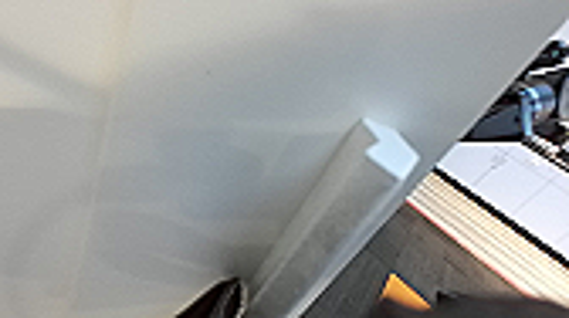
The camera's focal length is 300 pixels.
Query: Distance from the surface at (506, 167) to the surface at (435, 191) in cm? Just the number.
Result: 79
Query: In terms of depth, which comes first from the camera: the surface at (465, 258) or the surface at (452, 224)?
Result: surface at (465, 258)
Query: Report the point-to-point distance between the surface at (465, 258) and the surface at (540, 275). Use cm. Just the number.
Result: 96
